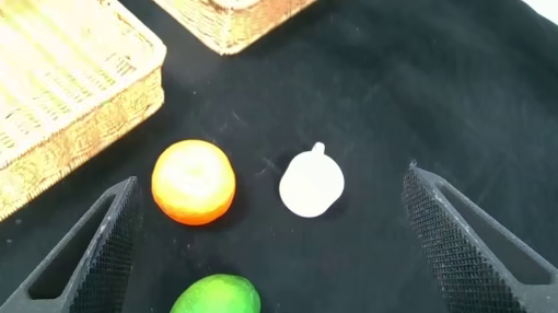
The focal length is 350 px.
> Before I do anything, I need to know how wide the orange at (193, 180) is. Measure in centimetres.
About 7.1 cm across.
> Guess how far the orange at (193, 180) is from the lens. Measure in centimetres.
The camera is 29.1 cm from the orange at (193, 180).
